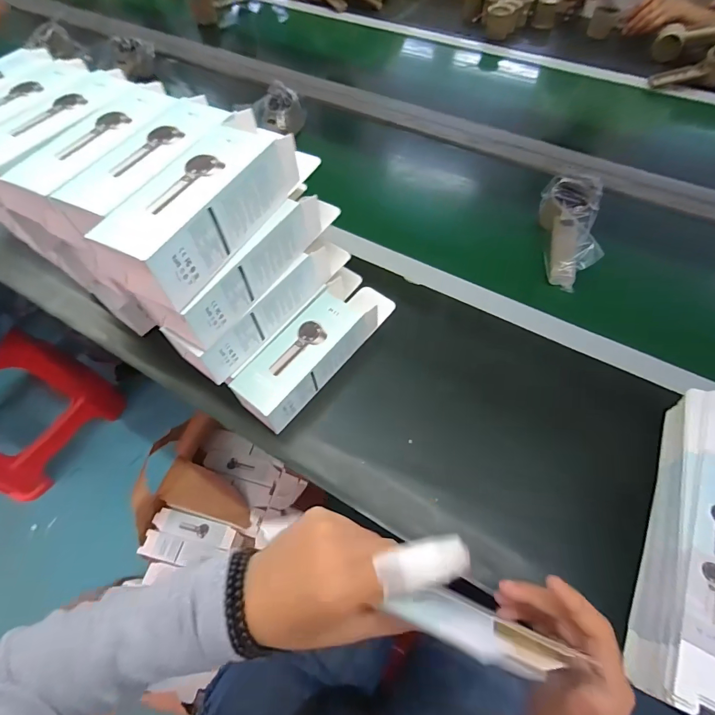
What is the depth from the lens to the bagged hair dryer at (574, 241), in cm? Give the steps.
Edges: (568, 176), (571, 292)
Actual size across the view ≈ 16.4 cm
Size in pixels = sqrt((571 - 568)^2 + (292 - 176)^2) = 116 px
Focal length ≈ 390 px
Depth = focal length * actual size / size in pixels = 390 * 16.4 / 116 = 55.1 cm
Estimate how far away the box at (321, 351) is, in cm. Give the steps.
Edges: (249, 412), (373, 288)
Actual size across the view ≈ 21.4 cm
Size in pixels = sqrt((373 - 249)^2 + (412 - 288)^2) = 175 px
Depth = focal length * actual size / size in pixels = 390 * 21.4 / 175 = 47.7 cm
